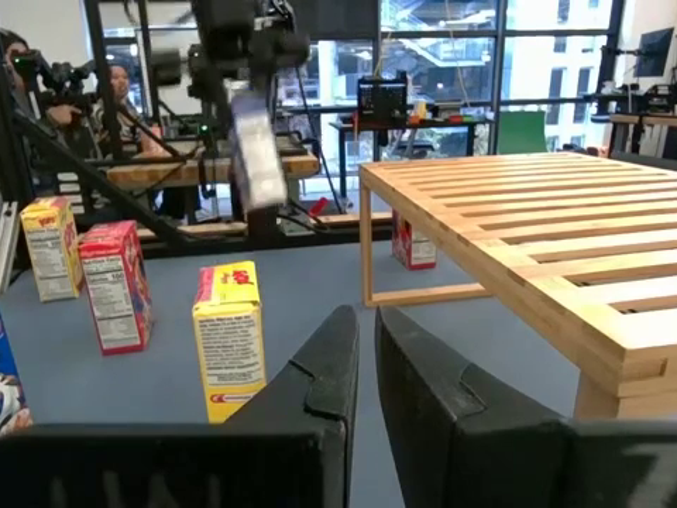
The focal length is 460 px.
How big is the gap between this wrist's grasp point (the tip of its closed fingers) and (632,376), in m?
0.096

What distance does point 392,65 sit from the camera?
3992 millimetres

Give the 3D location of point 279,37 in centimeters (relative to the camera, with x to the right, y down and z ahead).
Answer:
(-6.6, -24.5, 51.7)

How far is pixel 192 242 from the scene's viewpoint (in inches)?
29.73

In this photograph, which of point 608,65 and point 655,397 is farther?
point 608,65

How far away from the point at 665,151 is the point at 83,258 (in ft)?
15.030

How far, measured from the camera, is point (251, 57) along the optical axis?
20.13 inches

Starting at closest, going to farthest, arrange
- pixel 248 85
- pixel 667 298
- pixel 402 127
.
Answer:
pixel 667 298 → pixel 248 85 → pixel 402 127

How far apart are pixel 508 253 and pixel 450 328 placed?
11.58 inches

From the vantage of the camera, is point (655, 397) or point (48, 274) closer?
point (655, 397)

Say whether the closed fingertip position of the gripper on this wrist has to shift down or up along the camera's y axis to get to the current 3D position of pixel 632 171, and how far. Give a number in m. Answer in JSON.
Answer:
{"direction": "up", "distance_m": 0.093}

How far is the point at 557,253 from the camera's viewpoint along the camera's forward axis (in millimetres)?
228

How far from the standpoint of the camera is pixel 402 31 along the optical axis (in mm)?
3930

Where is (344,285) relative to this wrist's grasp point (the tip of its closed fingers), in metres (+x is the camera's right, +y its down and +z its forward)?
(0.000, 0.024, 0.510)

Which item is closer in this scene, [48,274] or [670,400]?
[670,400]

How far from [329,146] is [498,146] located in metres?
1.652

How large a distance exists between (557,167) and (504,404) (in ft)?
1.461

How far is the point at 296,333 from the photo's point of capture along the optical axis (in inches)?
19.63

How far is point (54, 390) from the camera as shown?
0.409 meters

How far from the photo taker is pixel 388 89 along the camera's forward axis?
148.44 inches

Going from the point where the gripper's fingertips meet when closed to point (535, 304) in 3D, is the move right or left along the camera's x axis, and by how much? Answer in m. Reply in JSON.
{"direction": "right", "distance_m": 0.073}

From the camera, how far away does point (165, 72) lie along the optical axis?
1.653ft

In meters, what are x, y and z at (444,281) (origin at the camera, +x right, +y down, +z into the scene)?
(0.144, 0.037, 0.628)

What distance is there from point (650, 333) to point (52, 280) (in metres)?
0.640

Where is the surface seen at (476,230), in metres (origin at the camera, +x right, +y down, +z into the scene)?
(0.077, -0.013, 0.261)

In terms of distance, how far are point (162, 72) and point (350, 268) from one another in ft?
1.159

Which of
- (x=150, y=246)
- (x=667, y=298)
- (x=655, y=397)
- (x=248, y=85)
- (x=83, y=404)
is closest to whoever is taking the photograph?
(x=655, y=397)
